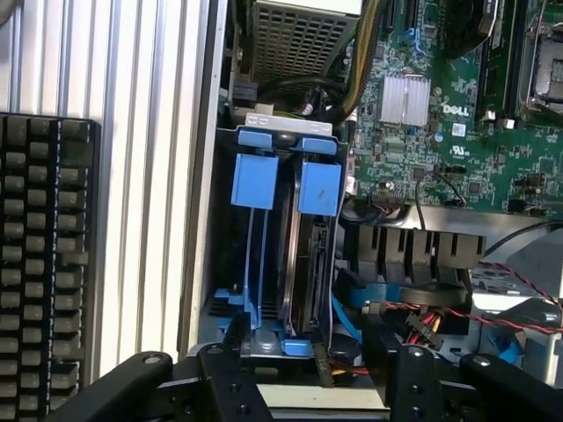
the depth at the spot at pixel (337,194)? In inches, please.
7 inches
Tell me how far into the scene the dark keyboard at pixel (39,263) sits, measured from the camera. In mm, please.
285 millimeters
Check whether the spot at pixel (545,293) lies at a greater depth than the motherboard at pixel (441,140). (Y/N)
N
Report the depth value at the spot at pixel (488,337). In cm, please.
24 centimeters
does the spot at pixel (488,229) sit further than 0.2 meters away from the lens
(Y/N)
Y
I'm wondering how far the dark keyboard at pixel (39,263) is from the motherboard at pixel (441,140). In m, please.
0.37 meters
